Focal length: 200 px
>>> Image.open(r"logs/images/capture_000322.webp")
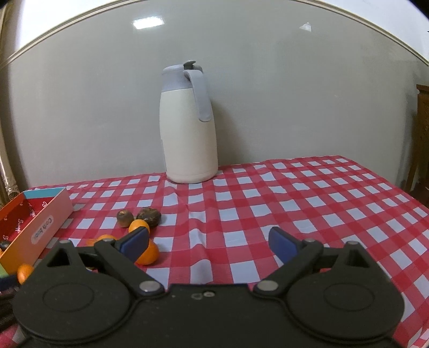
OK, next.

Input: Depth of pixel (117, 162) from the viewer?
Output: 56cm
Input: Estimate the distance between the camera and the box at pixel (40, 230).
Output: 24cm
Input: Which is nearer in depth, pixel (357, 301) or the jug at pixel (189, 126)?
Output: Pixel (357, 301)
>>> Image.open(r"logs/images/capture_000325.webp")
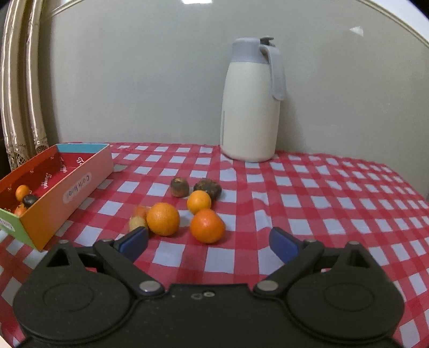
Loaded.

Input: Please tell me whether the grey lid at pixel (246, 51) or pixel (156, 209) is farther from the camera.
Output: The grey lid at pixel (246, 51)
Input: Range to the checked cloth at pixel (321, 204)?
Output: 29cm
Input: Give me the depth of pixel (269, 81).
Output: 34cm
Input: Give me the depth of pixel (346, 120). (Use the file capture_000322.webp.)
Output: 55cm
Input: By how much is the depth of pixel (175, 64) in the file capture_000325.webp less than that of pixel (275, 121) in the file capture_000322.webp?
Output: 8cm
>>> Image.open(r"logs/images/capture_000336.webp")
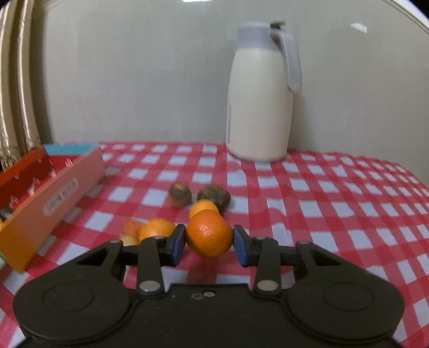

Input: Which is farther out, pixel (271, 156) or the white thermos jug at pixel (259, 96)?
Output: Pixel (271, 156)
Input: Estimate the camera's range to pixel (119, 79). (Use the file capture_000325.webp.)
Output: 49cm
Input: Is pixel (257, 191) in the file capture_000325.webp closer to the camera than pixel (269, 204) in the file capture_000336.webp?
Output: No
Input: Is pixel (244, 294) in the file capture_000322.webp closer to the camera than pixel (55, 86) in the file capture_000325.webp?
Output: Yes
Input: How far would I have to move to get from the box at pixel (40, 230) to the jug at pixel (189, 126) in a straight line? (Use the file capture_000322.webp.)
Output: 35cm
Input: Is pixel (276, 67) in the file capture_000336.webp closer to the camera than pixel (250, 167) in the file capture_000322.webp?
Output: Yes
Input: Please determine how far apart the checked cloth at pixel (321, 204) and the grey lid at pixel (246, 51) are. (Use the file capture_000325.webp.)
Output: 31cm
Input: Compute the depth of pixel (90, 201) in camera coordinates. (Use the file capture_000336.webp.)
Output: 25cm
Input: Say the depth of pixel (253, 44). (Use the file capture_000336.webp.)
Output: 27cm
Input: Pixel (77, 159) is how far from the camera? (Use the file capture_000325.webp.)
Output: 37cm
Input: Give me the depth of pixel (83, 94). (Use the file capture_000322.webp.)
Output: 47cm
